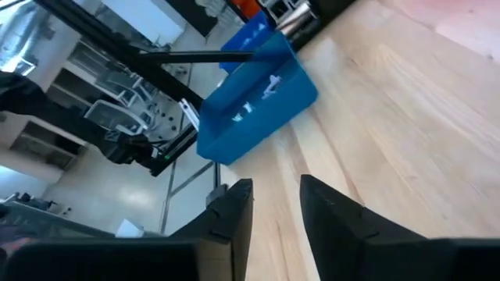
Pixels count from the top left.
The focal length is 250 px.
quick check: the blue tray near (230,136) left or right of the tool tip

Left.

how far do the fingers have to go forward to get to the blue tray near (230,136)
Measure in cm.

34.1 cm.

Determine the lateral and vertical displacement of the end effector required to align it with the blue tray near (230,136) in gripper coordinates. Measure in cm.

4.9 cm left, then 9.7 cm down.

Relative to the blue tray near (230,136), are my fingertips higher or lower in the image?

Lower.

